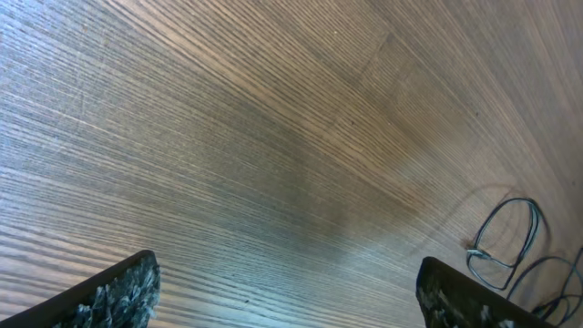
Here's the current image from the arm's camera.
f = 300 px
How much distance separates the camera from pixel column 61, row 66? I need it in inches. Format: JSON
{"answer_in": 5.6}
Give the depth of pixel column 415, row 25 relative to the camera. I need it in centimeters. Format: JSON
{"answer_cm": 22.7}
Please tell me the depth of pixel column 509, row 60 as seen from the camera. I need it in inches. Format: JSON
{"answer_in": 11.4}
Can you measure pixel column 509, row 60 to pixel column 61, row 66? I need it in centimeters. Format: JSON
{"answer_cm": 36.3}
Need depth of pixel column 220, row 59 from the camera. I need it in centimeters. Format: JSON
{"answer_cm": 17.3}
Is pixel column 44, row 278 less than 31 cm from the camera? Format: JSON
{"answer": true}
